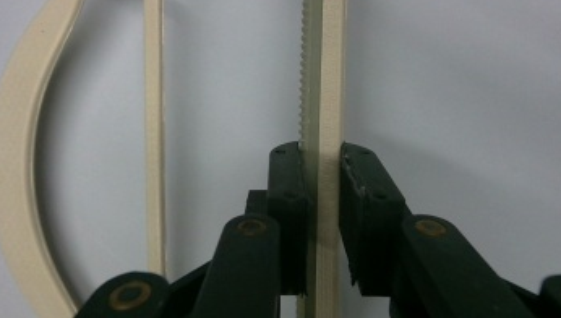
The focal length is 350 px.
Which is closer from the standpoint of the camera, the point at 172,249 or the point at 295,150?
the point at 295,150

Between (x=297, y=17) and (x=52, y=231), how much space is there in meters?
0.113

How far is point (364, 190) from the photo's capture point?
74 mm

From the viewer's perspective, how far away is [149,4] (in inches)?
4.09

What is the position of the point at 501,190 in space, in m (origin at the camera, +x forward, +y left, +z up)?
(0.113, -0.072, -0.010)

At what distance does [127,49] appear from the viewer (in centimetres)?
11.3

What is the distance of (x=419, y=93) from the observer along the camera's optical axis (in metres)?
0.114

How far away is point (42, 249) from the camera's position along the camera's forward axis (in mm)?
124

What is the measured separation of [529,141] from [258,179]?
8.8 centimetres

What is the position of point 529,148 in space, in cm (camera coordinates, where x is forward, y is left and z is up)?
(11.1, -8.0, 0.3)

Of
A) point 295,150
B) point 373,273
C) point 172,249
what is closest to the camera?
point 373,273

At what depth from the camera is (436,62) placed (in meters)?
0.113

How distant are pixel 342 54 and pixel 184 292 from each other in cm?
6.3

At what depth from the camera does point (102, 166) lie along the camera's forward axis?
134mm

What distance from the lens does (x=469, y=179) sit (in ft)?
0.374

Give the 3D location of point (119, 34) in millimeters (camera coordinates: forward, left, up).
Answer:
(112, 52, 40)

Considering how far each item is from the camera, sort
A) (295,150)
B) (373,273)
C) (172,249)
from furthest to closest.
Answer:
(172,249) → (295,150) → (373,273)

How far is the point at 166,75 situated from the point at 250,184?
4.4 centimetres

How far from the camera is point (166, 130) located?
0.112m

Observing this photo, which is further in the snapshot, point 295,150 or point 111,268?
point 111,268

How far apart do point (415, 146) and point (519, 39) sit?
4.7cm

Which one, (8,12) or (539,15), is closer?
(539,15)

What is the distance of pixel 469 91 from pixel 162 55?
98 mm
